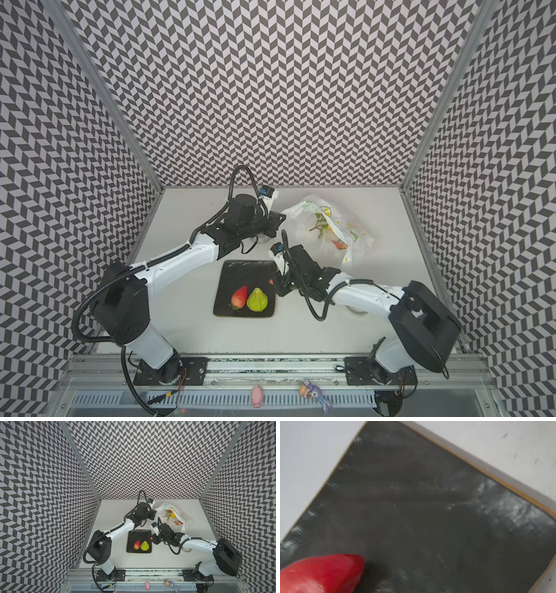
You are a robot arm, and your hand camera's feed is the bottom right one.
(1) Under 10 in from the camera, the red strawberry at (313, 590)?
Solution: yes
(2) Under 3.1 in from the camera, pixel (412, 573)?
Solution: no
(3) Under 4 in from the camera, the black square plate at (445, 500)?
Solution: no
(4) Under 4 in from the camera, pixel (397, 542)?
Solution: no
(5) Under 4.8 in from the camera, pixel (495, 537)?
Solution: no
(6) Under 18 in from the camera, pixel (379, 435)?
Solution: yes
